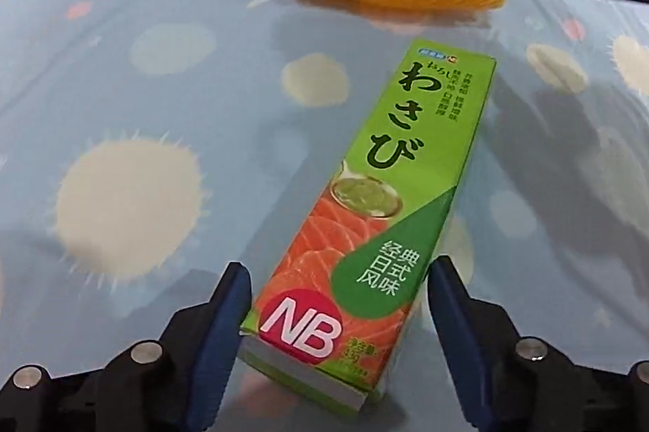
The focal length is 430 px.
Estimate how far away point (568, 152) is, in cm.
19.5
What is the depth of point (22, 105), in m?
0.175
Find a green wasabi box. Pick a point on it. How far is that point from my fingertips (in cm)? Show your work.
Where the fingertips would meet: at (335, 268), depth ≈ 13.1 cm
Green wasabi box: at (363, 220), depth ≈ 12.3 cm
Forward = object depth - fingertip depth = 12.3 - 13.1 = -0.8 cm
Right of the fingertips ≈ 0.8 cm
Down from the fingertips ≈ -1.6 cm
Distance = sqrt(forward^2 + right^2 + down^2) = sqrt((-0.8)^2 + 0.8^2 + (-1.6)^2) = 2.0 cm
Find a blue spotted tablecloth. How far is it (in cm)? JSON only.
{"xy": [57, 94], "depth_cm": 18.2}
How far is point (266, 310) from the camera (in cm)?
10.5
